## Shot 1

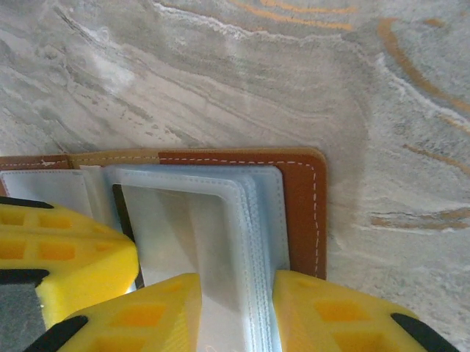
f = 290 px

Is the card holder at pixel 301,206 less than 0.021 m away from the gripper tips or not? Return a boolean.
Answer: false
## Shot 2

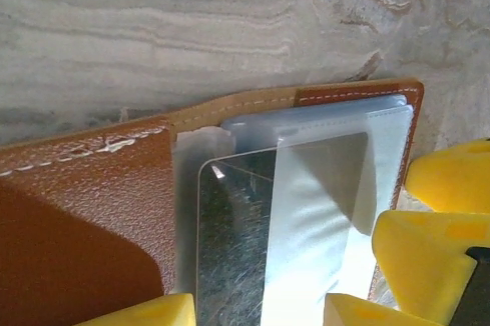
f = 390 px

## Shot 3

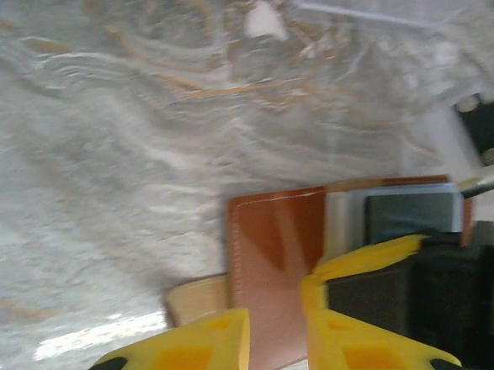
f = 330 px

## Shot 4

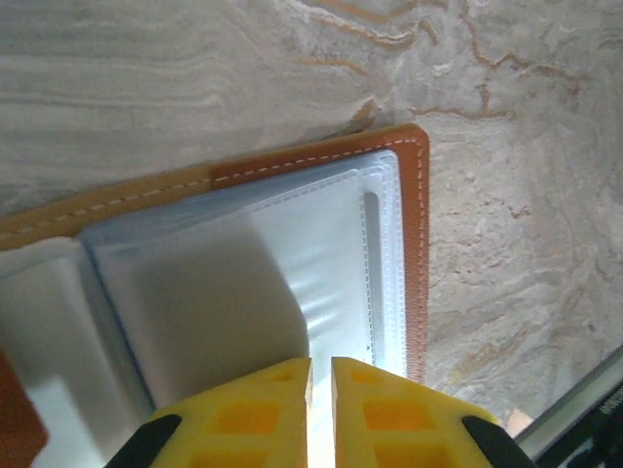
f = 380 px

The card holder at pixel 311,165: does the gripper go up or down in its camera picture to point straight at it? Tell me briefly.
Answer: Go up.
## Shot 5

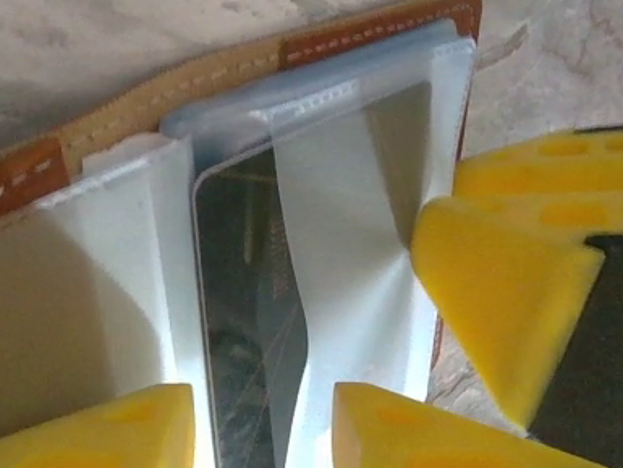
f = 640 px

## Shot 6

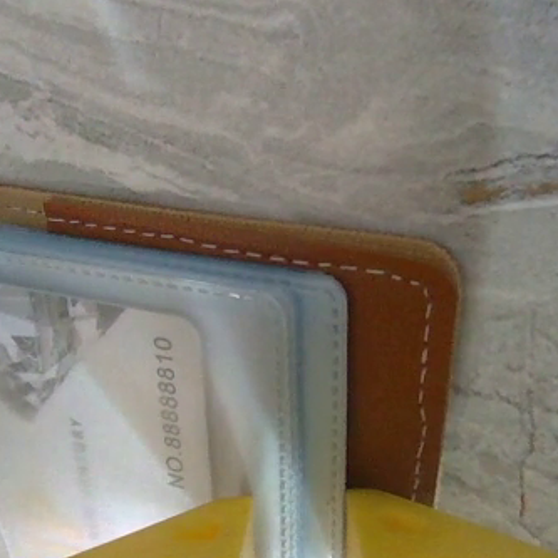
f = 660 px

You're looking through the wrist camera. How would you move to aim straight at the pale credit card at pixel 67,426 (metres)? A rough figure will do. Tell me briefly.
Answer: The move is 0.04 m left and 0.01 m up.
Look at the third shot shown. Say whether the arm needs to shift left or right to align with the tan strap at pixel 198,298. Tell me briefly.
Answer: Left, as far as I can tell.
